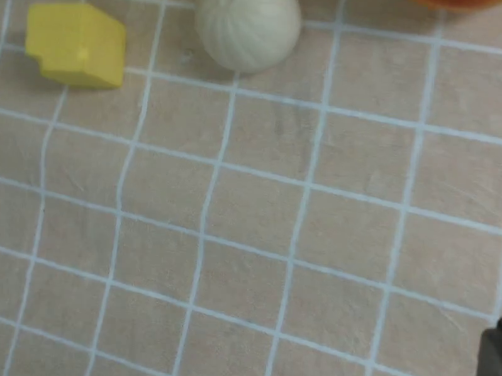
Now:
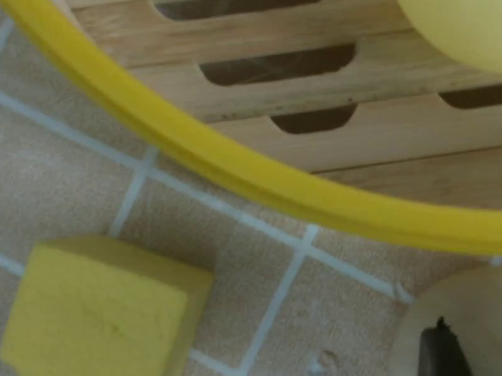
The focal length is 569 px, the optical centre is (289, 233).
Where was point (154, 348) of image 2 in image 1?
[79, 29]
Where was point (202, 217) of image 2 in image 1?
[116, 0]
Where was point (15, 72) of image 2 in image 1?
out of view
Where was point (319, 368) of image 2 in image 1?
[186, 57]
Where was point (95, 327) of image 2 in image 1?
[56, 29]
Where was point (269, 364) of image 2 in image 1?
[162, 63]
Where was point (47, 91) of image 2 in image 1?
out of view
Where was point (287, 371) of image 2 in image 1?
[171, 64]
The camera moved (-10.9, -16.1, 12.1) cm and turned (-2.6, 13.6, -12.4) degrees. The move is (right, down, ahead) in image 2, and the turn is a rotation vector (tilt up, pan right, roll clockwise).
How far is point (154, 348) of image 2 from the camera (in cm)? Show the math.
Same point in image 1: (79, 29)
Lens distortion: small
Corrected for the turn = (79, 29) rotated by (2.6, -13.6, 12.4) degrees = (-36, -89)
Shift in y = -89 - 348 = -437 px
Pixels from centre = -89 - 233 = -322 px
Depth = (focal length * move down - pixels from centre * move ahead) / shift = (569 * (-16.1) - (-322) * 12.1) / (-437) = (-9160.9 - (-3896.2)) / (-437) = -5264.7 / (-437) = 12.0 cm
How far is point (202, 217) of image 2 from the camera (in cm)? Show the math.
Same point in image 1: (116, 0)
Lens distortion: small
Corrected for the turn = (116, 0) rotated by (2.6, -13.6, 12.4) degrees = (16, -107)
Shift in y = -107 - 217 = -324 px
Pixels from centre = -107 - 233 = -340 px
Depth = (focal length * move down - pixels from centre * move ahead) / shift = (569 * (-16.1) - (-340) * 12.1) / (-324) = (-9160.9 - (-4114)) / (-324) = -5046.9 / (-324) = 15.6 cm
